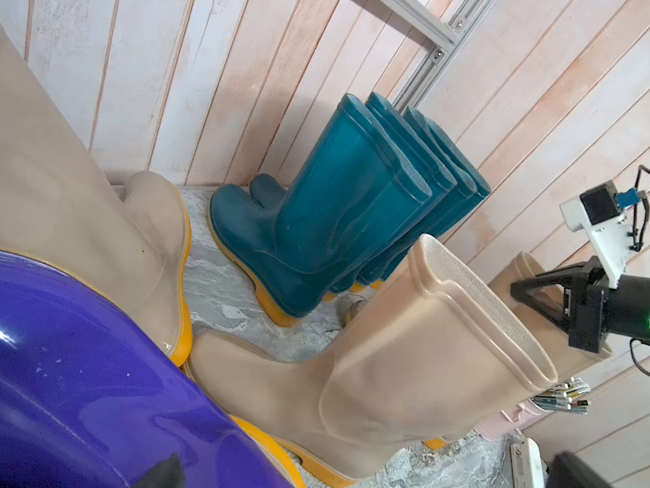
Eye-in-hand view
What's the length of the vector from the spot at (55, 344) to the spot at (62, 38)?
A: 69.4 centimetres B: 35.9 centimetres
B

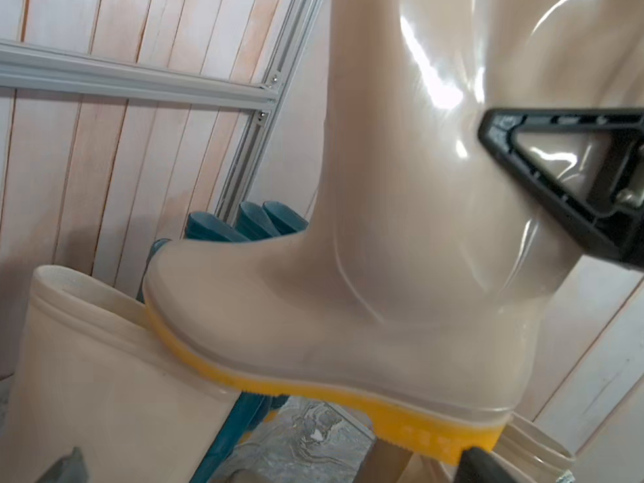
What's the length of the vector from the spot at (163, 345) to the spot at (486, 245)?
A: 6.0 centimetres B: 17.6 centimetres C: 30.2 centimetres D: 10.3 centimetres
B

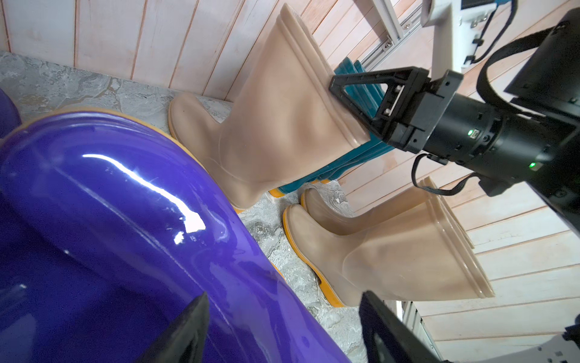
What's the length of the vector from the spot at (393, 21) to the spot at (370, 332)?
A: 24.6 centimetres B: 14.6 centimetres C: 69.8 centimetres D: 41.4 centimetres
C

